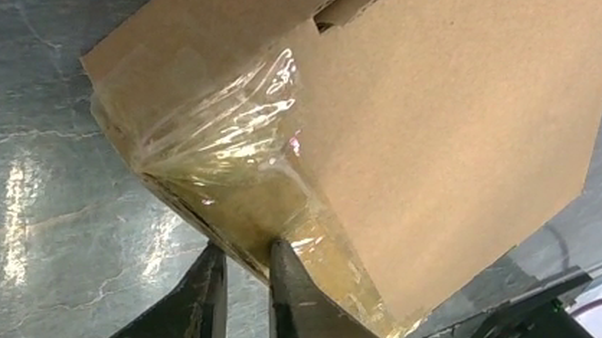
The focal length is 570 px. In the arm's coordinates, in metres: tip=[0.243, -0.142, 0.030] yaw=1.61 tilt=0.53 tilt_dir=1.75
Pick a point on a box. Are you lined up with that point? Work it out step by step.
Box: at (474, 48)
Where the gripper would land: (243, 251)
Gap right in the picture ≈ 0.060 m
Gap up in the picture ≈ 0.047 m
Picture right, in the arm's axes = (cos(yaw), sin(yaw)) = (cos(1.61), sin(1.61)) = (-0.039, 0.999)
Picture up, in the arm's axes = (-sin(yaw), cos(yaw)) = (-0.999, -0.039)
Move = gap right × picture right + gap up × picture up = 0.060 × (-0.039, 0.999) + 0.047 × (-0.999, -0.039) = (-0.049, 0.058) m
Goal = tip + move = (0.243, -0.142) + (-0.049, 0.058) = (0.194, -0.084) m
Length of the move = √((-0.049)² + 0.058²) = 0.076 m
Lined up (within 0.02 m)? 0.076 ≥ 0.02, so no
